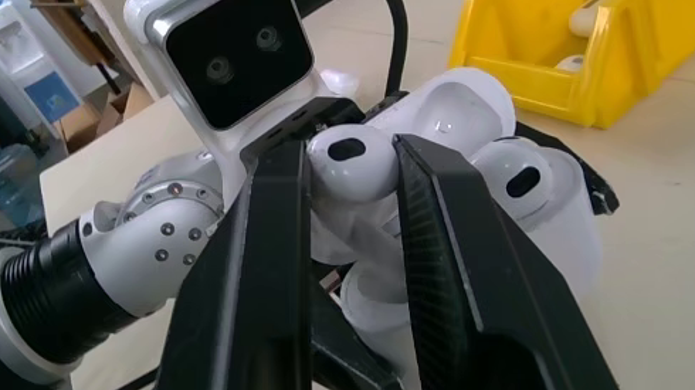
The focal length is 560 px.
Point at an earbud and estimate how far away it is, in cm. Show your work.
Location: (351, 155)
Endpoints: (346, 125), (361, 203)
Apparent size = √((361 - 346)² + (203 - 125)²) = 79 px
Real size ≈ 1.5 cm
Depth = focal length × real size / apparent size = 560 × 1.5 / 79 = 10.6 cm
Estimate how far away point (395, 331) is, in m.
0.106
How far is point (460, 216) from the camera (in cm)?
7.0
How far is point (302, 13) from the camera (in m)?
0.190
